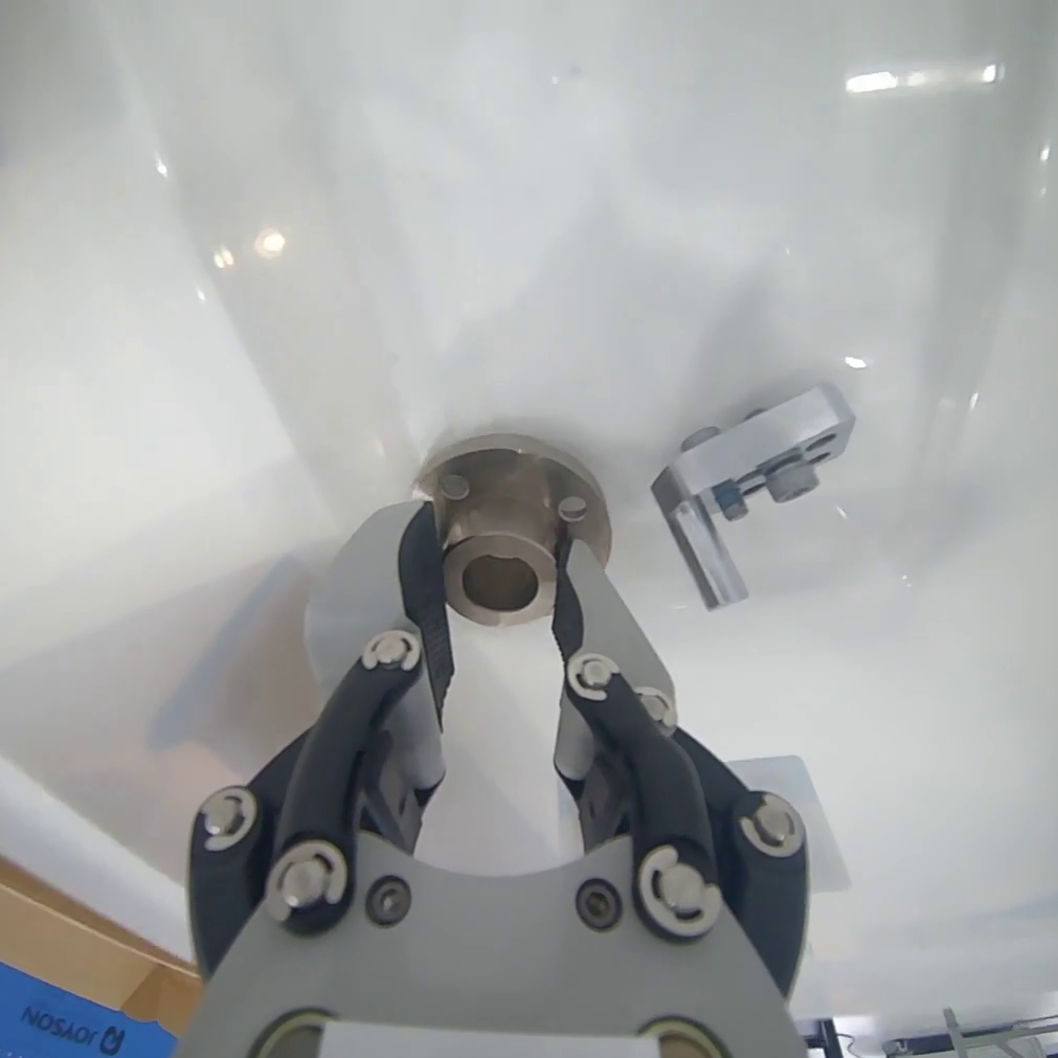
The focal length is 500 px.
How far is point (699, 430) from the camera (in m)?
0.123
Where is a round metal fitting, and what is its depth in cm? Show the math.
Location: (507, 493)
Opposite edges: (494, 434), (543, 615)
Apparent span = sqrt((543 - 494)^2 + (615 - 434)^2) = 188 px
Real span ≈ 4.9 cm
Distance = focal length * real span / apparent span = 500 * 4.9 / 188 = 13.0 cm
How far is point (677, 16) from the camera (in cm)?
7.7
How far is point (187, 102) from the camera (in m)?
0.089
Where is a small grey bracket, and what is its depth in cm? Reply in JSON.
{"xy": [777, 450], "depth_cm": 10.9}
